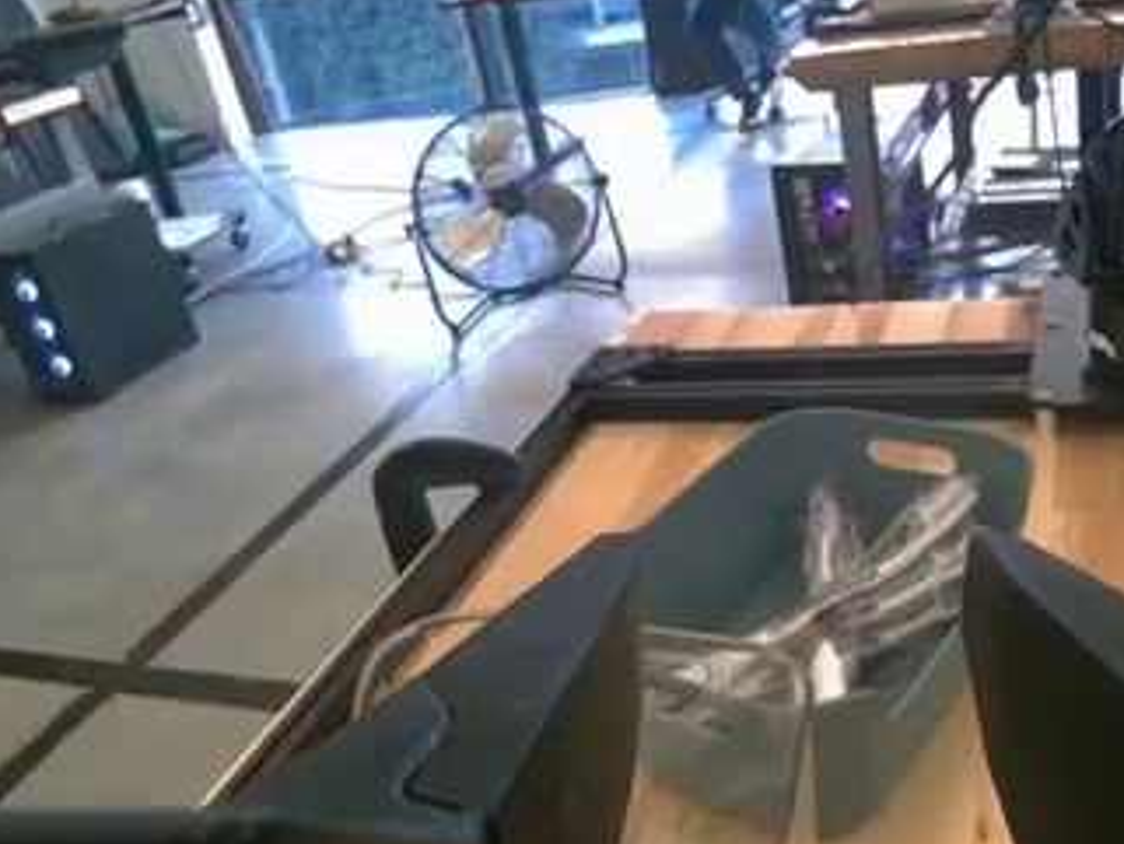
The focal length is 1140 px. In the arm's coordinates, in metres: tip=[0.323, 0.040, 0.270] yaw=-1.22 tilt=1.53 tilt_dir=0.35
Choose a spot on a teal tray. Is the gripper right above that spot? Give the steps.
Teal tray: pixel (814, 614)
Where the gripper would land: below the image
Gap right in the image ≈ -0.008 m
Gap up in the image ≈ 0.334 m
Image right, in the arm's axes = (cos(yaw), sin(yaw)) = (cos(-1.22), sin(-1.22)) = (0.344, -0.939)
Image up, in the arm's axes = (-sin(yaw), cos(yaw)) = (0.939, 0.344)
Move = gap right · image right + gap up · image up = -0.008 · (0.344, -0.939) + 0.334 · (0.939, 0.344) = (0.311, 0.122) m
Goal = tip + move = (0.323, 0.040) + (0.311, 0.122) = (0.634, 0.162) m
Distance to move = √(0.311² + 0.122²) = 0.334 m
Lined up (within 0.02 m)? 0.334 ≥ 0.02, so no
